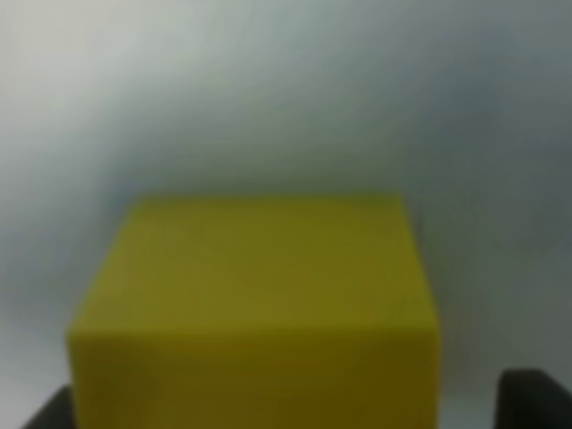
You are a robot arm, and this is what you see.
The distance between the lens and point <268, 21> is 113 mm.
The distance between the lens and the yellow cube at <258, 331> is 93 mm.
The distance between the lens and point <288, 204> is 122 mm.
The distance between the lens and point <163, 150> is 120 mm.
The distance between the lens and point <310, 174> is 122 mm.
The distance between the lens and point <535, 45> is 114 mm.
